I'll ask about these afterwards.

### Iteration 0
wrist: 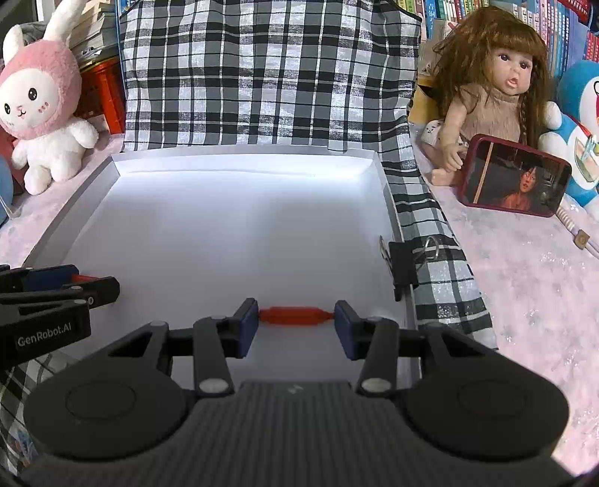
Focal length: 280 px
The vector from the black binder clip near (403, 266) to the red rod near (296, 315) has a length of 72 mm.
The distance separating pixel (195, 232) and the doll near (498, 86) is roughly 359 mm.
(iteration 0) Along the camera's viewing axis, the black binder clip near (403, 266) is 161 mm out.

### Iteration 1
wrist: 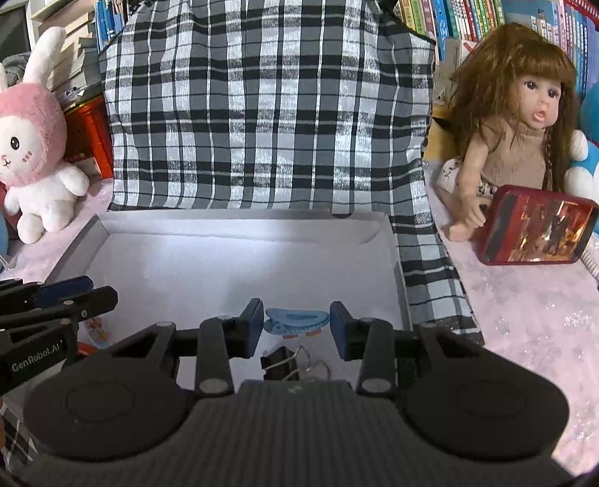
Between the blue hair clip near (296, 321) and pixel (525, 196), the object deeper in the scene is pixel (525, 196).
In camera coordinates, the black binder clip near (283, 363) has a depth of 153 mm.
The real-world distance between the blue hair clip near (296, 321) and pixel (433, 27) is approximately 395 mm.
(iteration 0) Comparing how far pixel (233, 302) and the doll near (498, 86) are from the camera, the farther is the doll near (498, 86).
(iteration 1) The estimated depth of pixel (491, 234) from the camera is 203 mm.
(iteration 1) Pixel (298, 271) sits 221 mm from the camera.
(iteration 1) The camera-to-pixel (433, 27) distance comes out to 260 mm.
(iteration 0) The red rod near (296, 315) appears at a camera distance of 166 mm.
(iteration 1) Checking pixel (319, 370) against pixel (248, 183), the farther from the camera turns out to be pixel (248, 183).
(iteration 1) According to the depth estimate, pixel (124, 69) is 246 mm from the camera.
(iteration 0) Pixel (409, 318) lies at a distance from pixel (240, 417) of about 126 mm.
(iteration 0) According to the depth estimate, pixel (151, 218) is 236 mm from the camera.
